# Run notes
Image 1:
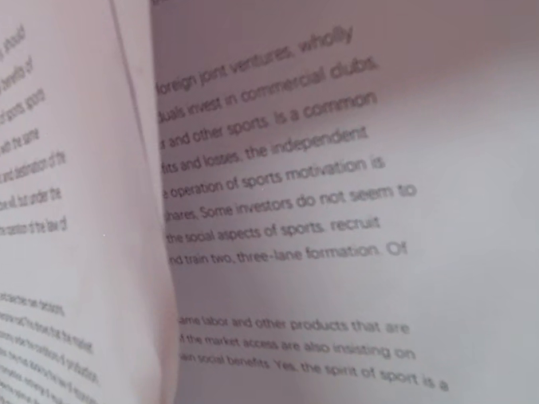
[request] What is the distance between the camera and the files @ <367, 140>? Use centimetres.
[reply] ~11.8 cm
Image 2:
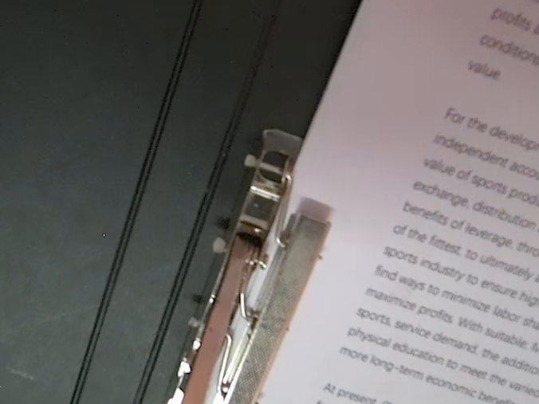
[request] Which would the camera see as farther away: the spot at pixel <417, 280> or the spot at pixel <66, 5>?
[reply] the spot at pixel <417, 280>
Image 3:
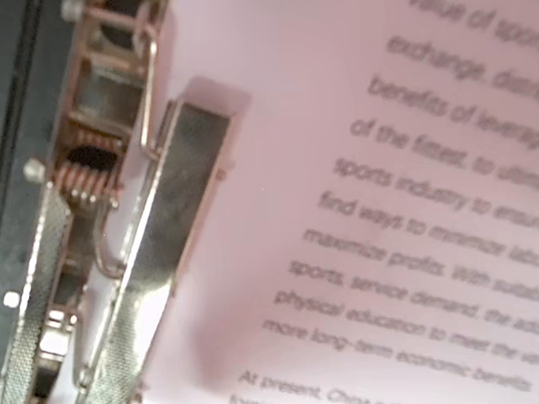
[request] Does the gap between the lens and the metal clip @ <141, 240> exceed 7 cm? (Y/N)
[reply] Y
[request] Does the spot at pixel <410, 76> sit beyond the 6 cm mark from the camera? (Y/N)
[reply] Y
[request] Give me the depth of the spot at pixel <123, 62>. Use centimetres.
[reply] ~7.9 cm
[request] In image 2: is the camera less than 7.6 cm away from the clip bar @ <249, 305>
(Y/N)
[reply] N
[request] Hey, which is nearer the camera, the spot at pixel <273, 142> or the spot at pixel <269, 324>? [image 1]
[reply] the spot at pixel <273, 142>
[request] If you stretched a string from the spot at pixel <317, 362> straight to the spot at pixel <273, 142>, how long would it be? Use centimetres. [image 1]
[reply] ~5.8 cm
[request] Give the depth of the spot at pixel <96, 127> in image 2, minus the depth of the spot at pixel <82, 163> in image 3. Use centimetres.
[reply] 6.4 cm
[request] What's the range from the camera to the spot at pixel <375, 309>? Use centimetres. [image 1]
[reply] ~13.5 cm
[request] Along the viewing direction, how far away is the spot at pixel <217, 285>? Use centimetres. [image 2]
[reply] ~16.0 cm
